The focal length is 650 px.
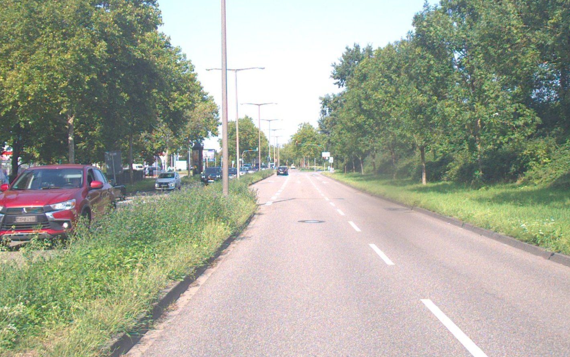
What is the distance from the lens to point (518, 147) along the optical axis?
3409 cm

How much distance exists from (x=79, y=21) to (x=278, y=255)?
30119mm

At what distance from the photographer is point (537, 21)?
17768mm

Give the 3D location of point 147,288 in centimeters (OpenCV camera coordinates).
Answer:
(-137, 105, 658)

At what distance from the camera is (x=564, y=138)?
34.9 metres

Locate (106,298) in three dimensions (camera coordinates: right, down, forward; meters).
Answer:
(-1.74, 1.12, 6.48)

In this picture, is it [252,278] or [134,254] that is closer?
[134,254]

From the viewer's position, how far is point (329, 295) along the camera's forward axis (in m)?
8.04

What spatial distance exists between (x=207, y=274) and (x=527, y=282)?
4.59 metres

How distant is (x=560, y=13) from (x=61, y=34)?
1147 inches

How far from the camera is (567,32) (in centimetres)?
1617

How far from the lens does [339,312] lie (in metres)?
7.15

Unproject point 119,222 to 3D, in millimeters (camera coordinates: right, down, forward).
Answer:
(-2340, 597, 9335)

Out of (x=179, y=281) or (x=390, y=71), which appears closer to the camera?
(x=179, y=281)

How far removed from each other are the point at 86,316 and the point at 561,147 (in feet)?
110

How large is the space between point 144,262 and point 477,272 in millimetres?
5024

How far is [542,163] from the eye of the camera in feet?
112

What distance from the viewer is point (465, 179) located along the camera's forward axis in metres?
41.9

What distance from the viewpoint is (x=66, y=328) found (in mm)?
5209

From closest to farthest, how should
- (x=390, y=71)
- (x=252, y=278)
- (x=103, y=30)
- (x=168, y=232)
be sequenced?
(x=252, y=278) < (x=168, y=232) < (x=103, y=30) < (x=390, y=71)

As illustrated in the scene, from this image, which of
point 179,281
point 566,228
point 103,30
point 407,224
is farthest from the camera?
point 103,30

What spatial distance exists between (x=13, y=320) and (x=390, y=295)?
14.8 feet

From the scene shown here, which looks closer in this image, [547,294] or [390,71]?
[547,294]
